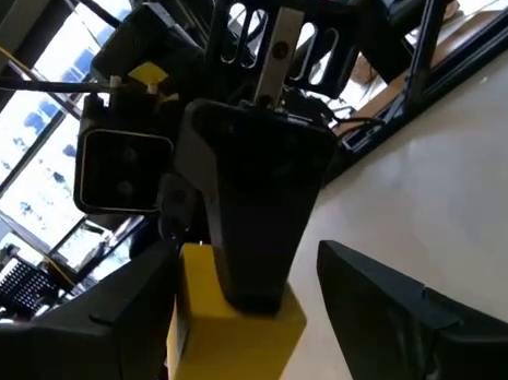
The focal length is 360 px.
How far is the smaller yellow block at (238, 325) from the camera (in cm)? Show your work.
Physical span ≈ 3.3 cm
Endpoints: (174, 315), (299, 335)
Apparent span = √((299 − 174)² + (335 − 315)²) = 127 px
Depth = focal length × physical span / apparent span = 360 × 3.3 / 127 = 9.4 cm
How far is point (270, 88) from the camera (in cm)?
13.6
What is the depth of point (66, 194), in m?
3.50
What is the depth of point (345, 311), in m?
0.09
